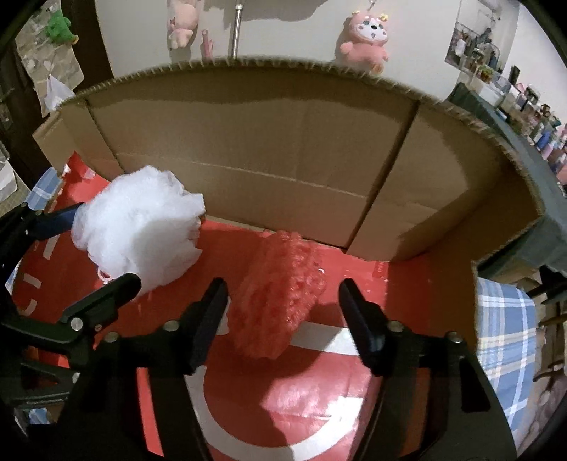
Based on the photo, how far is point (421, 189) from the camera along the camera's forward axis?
0.378ft

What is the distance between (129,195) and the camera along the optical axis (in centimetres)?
12.4

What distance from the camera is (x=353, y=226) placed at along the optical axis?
16.3cm

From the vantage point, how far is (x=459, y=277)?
0.103m

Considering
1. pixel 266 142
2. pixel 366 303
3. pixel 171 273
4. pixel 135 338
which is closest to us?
pixel 135 338

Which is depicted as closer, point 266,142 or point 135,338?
point 135,338

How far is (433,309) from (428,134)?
0.116 m

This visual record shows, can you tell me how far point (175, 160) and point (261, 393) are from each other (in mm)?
191

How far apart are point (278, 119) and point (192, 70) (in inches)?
2.26

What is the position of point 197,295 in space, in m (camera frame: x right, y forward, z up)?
(-0.067, 0.161, -0.055)

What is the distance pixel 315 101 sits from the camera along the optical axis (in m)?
0.095

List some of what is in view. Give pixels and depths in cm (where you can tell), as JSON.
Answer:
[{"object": "red sheet", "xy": [319, 408], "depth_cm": 11.9}, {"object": "cardboard wall", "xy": [248, 149], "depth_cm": 13.2}, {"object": "red sponge", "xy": [280, 301]}, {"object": "plaid cloth", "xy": [503, 337]}]

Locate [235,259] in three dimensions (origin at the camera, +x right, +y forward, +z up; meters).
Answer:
(-0.038, 0.178, -0.028)

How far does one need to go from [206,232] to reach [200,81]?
5.11 inches

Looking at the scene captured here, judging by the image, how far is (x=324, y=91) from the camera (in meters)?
0.088

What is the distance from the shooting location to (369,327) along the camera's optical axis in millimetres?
76

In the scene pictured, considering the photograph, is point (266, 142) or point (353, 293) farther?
point (266, 142)

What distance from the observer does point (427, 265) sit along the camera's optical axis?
0.145 m
